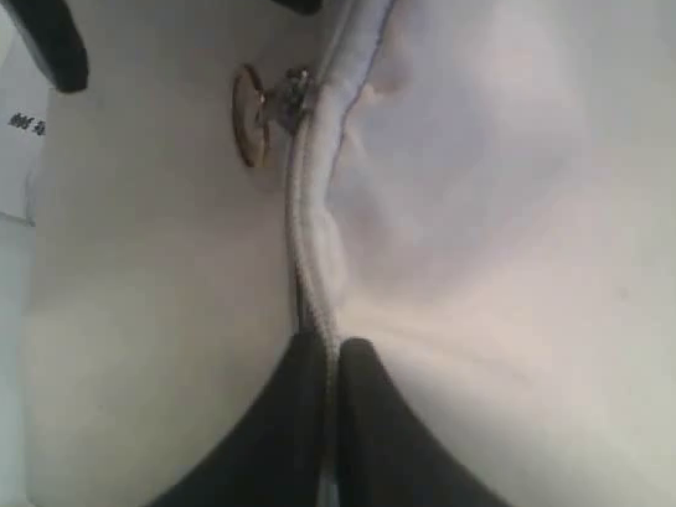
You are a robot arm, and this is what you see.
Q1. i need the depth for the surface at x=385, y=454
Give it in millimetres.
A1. About 79 millimetres.

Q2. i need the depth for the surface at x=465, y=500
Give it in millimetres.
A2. About 70 millimetres.

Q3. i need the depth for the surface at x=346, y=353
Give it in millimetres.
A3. About 108 millimetres.

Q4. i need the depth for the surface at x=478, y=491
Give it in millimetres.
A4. About 73 millimetres.

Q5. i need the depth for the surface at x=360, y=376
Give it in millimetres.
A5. About 100 millimetres.

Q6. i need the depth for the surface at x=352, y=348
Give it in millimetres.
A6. About 110 millimetres.

